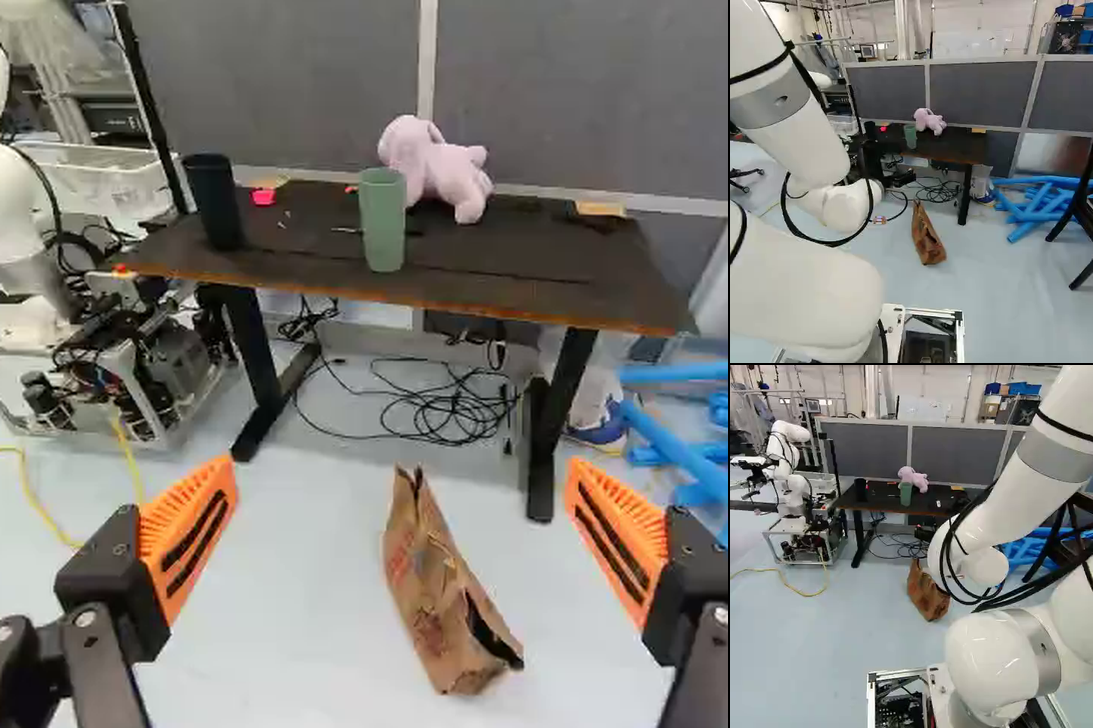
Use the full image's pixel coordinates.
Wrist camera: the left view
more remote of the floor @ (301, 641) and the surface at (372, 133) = the surface at (372, 133)
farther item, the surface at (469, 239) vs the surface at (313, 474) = the surface at (313, 474)
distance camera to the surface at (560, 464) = 118.5 centimetres
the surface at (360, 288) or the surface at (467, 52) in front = the surface at (360, 288)
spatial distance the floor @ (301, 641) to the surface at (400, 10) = 146.4 centimetres
